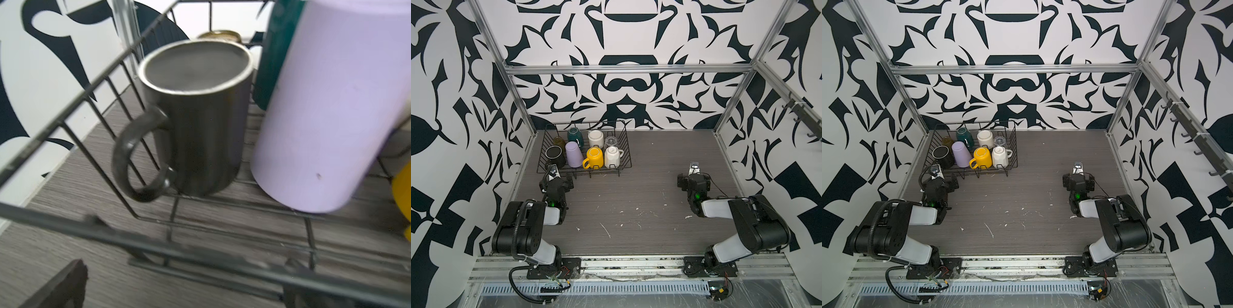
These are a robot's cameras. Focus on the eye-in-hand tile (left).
Aiming the tool tip at the black mug near <198, 117> without moving forward requires one centimetre to the right and five centimetres up.
The fingertips would draw level with the black mug near <198, 117> after a forward move of six centimetres.
